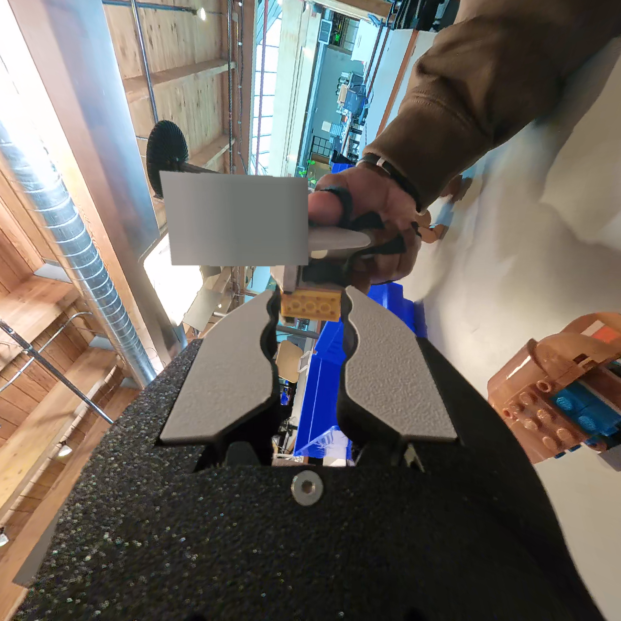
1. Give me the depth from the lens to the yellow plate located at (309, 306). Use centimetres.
The camera sees the yellow plate located at (309, 306) at a depth of 14.2 cm.
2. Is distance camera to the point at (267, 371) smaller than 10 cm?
Yes.
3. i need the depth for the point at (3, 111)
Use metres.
Looking through the camera, the point at (3, 111) is about 1.302 m away.
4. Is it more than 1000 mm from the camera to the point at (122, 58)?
Yes.
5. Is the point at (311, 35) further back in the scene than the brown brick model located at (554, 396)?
Yes.
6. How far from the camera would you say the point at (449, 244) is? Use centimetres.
From where the picture was taken, the point at (449, 244) is about 32.9 cm away.
